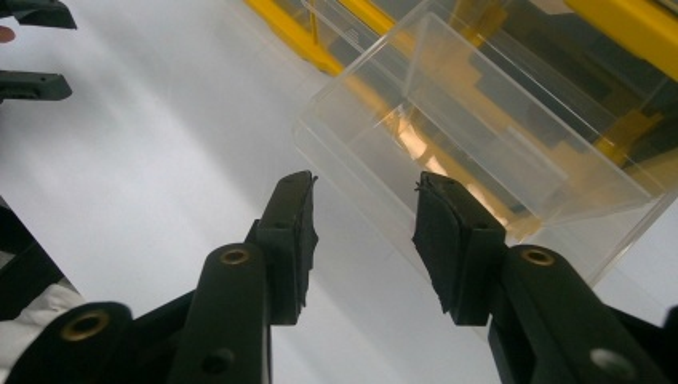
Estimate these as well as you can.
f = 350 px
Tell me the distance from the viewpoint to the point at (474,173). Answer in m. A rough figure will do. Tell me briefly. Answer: 0.29 meters from the camera.
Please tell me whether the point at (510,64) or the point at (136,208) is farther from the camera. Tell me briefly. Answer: Looks like the point at (136,208).
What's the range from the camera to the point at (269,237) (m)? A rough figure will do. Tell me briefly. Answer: The point at (269,237) sits about 0.08 meters away.
